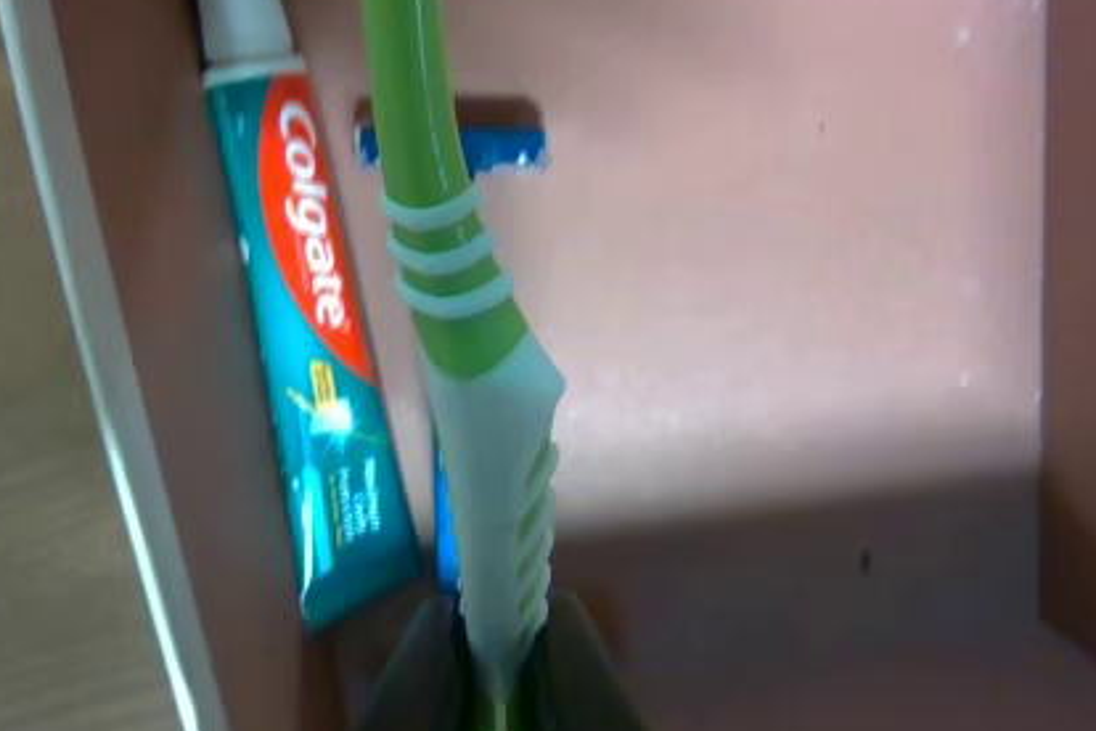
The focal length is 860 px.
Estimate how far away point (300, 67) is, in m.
0.178
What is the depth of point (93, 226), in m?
0.110
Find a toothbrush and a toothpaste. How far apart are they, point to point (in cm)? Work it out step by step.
Toothbrush: pixel (491, 374), depth ≈ 7.7 cm
Toothpaste: pixel (356, 546), depth ≈ 20.5 cm
Offset in the image plane ≈ 5.6 cm
Depth offset = 20.5 - 7.7 = 12.8 cm
Total distance = √(offset in the image plane² + depth offset²) = √(5.6² + 12.8²) = 14.0 cm
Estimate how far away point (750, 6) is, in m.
0.190
